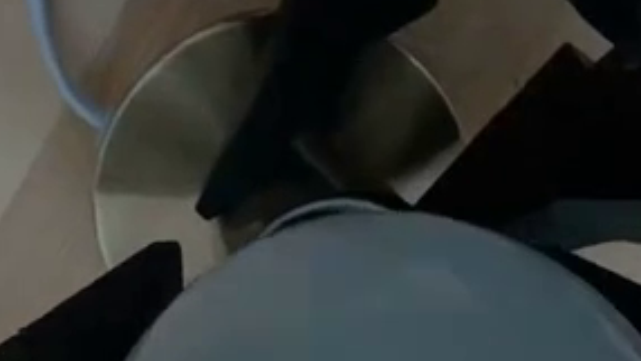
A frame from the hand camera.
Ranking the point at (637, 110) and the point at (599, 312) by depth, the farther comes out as the point at (637, 110).
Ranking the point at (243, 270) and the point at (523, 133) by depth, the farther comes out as the point at (523, 133).
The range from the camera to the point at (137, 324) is 81 mm.
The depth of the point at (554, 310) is 65 mm.
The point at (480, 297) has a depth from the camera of 64 mm.
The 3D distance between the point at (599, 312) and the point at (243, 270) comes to 33 mm.
